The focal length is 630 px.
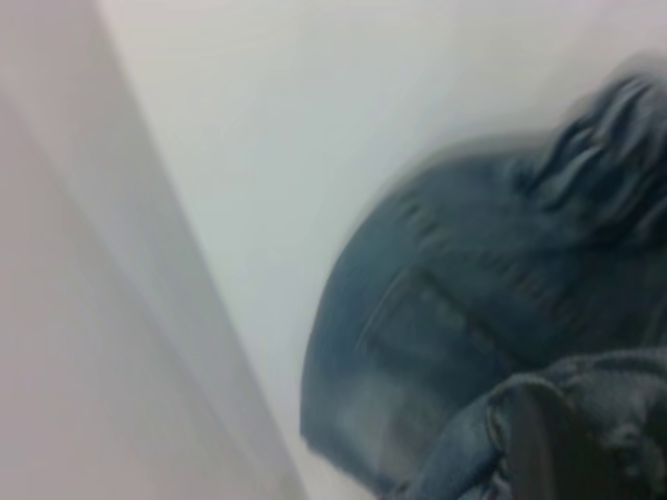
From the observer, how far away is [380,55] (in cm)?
19.9

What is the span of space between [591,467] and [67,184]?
12.65 inches

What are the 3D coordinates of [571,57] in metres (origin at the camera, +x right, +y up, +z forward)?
(0.061, 0.050, 0.160)

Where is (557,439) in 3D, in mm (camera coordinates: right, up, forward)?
(36, -29, 99)

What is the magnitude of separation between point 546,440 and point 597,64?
101mm

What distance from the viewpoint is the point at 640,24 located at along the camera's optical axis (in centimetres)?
14.5

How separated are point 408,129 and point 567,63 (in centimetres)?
6.1

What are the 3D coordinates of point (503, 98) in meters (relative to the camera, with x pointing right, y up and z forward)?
(0.050, 0.044, 0.180)

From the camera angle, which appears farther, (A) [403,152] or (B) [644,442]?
(A) [403,152]

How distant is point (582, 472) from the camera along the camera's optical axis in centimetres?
9.0

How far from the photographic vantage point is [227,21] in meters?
0.232

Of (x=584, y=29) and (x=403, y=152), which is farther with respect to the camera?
(x=403, y=152)

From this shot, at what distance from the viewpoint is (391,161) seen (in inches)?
8.95

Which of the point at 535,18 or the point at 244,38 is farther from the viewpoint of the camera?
the point at 244,38

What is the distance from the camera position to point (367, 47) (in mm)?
200

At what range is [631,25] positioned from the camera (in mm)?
147

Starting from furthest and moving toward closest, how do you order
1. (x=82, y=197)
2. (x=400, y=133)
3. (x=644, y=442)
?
(x=82, y=197) → (x=400, y=133) → (x=644, y=442)

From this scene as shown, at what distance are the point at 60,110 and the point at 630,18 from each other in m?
0.264

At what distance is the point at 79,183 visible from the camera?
349mm

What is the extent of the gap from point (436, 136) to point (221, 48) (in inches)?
3.74

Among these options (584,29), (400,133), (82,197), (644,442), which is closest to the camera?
(644,442)

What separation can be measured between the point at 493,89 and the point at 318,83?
0.069m

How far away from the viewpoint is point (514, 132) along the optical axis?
0.186 metres
